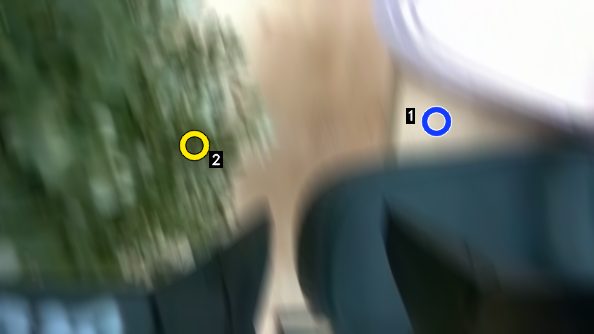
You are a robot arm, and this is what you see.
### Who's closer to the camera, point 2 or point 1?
Point 2.

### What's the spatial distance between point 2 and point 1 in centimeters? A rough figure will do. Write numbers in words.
Twelve centimetres.

